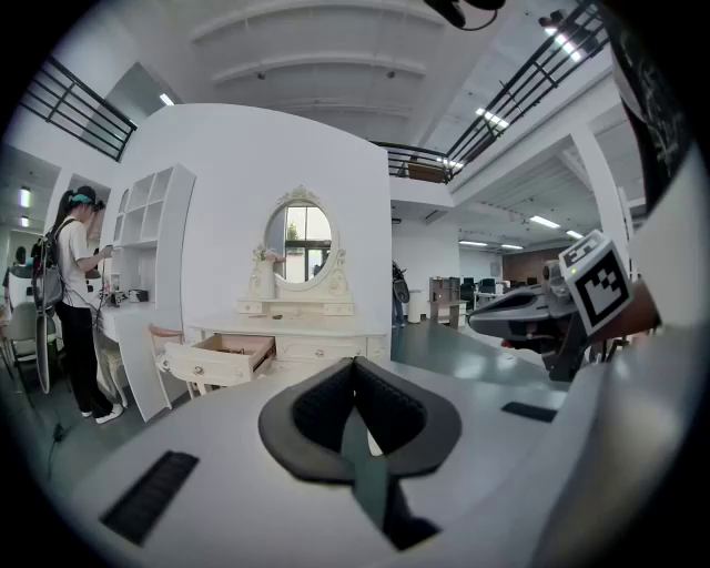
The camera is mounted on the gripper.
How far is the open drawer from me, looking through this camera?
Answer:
Roughly 44 centimetres from the viewpoint.
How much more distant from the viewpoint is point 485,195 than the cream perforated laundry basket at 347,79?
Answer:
This image doesn't seem to have a cream perforated laundry basket in it.
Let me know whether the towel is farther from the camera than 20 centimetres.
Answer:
I can't tell, because I don't see any towel.
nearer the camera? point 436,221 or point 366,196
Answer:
Point 366,196 is closer.
